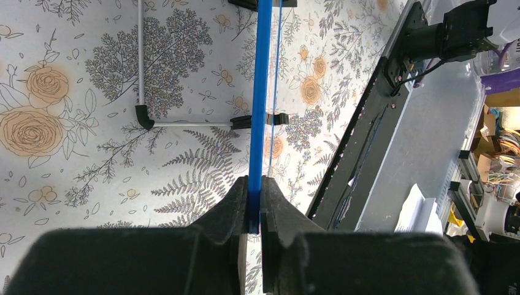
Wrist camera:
Q: Can you confirm the jaws are lined up with the blue strip at <262, 38> to within 1.2 inches? (yes/no)
A: No.
Q: Distance the end effector must still advance to draw level with the blue strip at <262, 38>? Roughly is fine. Write numbers in words.
A: One inch.
